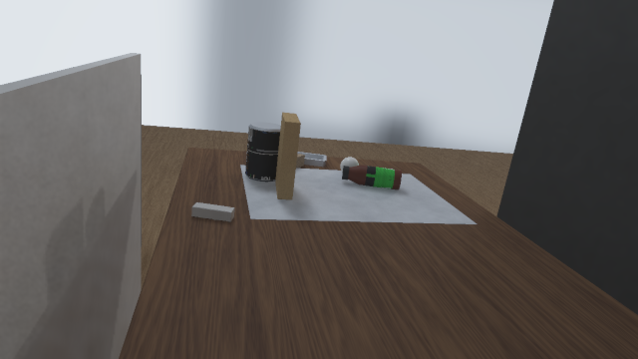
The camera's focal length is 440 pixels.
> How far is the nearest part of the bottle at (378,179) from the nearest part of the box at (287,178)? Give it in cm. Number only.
11.8
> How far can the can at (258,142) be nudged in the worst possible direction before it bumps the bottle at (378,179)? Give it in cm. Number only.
13.1
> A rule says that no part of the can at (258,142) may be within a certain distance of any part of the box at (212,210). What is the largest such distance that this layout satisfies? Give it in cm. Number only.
19.2
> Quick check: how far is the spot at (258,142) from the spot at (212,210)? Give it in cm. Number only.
22.6
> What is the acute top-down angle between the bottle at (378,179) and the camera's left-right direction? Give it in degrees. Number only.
4
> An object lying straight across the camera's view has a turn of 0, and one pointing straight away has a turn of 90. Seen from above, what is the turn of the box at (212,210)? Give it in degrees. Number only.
4
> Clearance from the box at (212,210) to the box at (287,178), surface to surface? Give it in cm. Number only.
12.0
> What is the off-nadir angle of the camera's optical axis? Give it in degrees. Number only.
73
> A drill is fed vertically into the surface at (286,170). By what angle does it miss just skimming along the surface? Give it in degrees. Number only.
0
